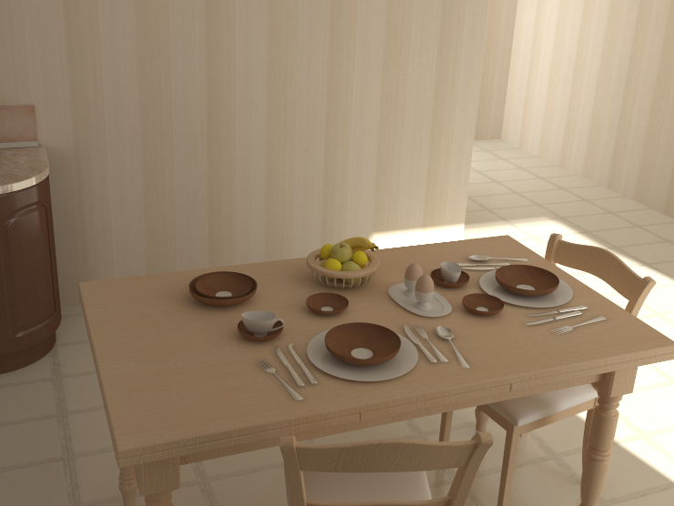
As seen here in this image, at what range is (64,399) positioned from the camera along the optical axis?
329 cm

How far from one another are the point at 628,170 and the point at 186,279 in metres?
4.50

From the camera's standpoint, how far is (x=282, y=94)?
4042 millimetres

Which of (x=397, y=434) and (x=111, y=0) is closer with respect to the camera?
(x=397, y=434)

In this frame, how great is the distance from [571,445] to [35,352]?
2.28 meters

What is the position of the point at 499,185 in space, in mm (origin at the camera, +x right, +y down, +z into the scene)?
(1275, -531, 6288)

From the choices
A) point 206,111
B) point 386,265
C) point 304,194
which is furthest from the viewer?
point 304,194

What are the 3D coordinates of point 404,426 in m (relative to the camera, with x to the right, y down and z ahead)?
(0.27, 0.69, 3.22)

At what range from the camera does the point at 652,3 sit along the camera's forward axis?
18.6 ft

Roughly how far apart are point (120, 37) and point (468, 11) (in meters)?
1.81

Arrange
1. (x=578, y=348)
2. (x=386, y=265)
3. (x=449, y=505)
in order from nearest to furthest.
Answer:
1. (x=449, y=505)
2. (x=578, y=348)
3. (x=386, y=265)

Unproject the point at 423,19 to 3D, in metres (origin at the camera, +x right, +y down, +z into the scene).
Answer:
(0.45, -1.21, 4.17)

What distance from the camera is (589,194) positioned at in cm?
618

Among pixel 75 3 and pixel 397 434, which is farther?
pixel 75 3

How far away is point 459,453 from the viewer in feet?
5.78

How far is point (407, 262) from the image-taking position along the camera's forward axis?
2772mm

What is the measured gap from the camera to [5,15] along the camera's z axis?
345 cm

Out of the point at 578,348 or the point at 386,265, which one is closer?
the point at 578,348

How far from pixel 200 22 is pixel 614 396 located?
251cm

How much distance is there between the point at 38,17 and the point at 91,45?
24 centimetres

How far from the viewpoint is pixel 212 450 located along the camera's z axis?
1.84 metres

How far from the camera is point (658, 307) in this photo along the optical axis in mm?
4347

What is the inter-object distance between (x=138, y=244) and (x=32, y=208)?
0.80 m
